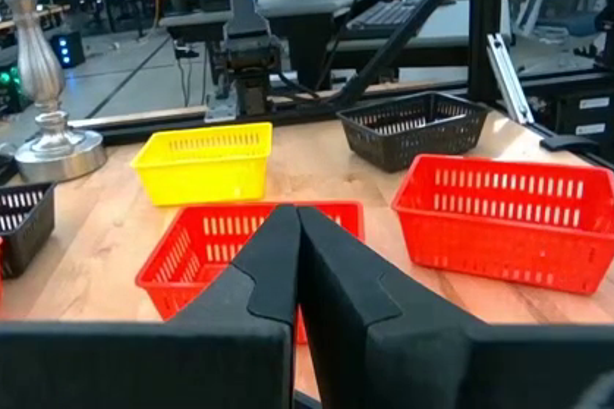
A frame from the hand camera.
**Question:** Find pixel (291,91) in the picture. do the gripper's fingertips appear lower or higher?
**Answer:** Lower.

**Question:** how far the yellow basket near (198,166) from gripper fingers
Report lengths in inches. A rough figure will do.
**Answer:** 16 in.

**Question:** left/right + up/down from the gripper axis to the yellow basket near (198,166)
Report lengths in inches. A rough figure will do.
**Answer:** Left 3 in, then down 5 in.

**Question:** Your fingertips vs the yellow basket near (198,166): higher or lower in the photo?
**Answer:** Lower.

